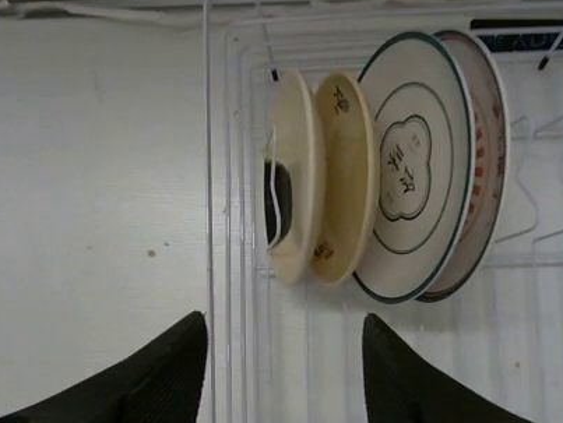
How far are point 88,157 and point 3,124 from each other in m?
0.088

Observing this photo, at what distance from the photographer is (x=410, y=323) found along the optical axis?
1.447ft

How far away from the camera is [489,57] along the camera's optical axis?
1.002 feet

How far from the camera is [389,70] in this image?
388mm

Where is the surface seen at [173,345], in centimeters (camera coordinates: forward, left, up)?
(11.4, 2.3, -2.8)

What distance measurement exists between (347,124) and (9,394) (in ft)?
1.194

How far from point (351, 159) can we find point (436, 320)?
16.4 centimetres

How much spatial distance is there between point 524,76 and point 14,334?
49.4 centimetres

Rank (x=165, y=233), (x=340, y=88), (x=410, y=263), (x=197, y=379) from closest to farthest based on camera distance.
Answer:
(x=197, y=379) → (x=410, y=263) → (x=340, y=88) → (x=165, y=233)

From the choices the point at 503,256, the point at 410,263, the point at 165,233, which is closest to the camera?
the point at 410,263

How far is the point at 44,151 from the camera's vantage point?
506 mm

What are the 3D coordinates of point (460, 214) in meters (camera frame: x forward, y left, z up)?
(0.294, -0.097, -0.002)

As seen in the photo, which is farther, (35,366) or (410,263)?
(35,366)

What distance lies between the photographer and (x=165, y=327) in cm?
46.3

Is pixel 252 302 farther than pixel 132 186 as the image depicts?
No

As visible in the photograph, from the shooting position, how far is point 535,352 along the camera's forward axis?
0.425m

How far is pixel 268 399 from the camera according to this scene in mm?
442

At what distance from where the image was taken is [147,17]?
517 mm

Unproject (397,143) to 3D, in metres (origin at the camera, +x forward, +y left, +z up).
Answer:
(0.387, -0.081, 0.047)

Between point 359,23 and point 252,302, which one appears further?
point 359,23

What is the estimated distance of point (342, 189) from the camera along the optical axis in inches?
14.98

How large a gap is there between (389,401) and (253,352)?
0.366m

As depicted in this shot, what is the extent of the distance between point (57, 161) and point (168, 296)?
0.160 meters
